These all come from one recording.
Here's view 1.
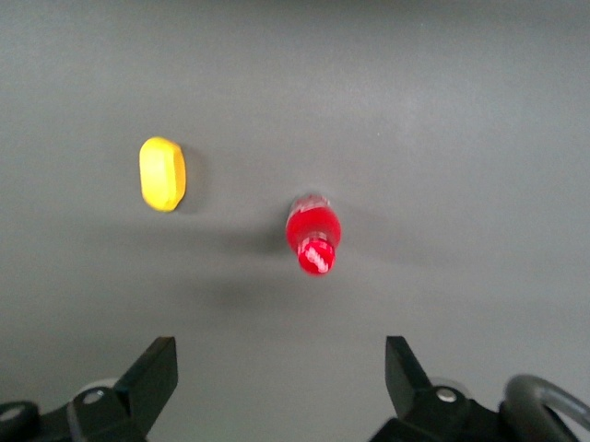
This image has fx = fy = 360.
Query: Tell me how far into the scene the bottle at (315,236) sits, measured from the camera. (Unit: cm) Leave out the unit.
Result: 26.4
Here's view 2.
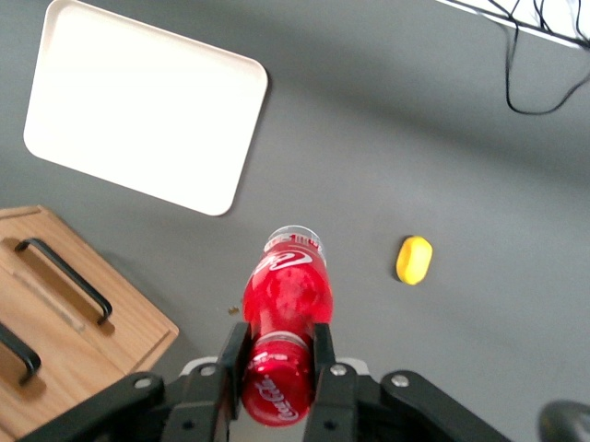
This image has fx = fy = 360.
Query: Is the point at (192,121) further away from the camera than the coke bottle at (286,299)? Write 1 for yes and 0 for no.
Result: 1
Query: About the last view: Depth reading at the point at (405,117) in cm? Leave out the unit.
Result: 58.1
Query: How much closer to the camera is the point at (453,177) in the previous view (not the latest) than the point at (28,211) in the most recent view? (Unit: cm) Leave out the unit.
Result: 16.6
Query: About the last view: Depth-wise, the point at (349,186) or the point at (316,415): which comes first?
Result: point at (316,415)
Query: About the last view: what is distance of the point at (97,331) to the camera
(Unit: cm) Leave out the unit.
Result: 51.6
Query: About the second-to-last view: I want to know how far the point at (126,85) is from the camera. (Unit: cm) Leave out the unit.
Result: 40.2
